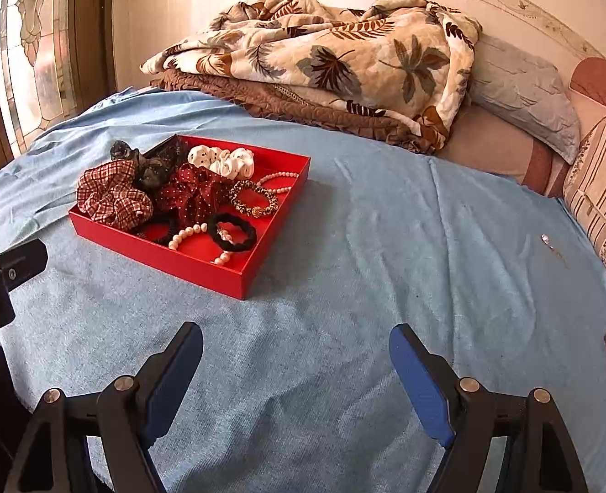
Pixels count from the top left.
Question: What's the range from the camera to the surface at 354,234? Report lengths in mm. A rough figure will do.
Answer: The camera depth at the surface at 354,234 is 329 millimetres.

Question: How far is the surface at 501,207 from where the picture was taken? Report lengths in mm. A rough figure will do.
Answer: The surface at 501,207 has a depth from the camera of 436 millimetres.

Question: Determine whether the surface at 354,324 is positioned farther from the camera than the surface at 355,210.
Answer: no

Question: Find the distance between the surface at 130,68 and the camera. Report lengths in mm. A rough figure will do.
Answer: The camera depth at the surface at 130,68 is 945 millimetres.

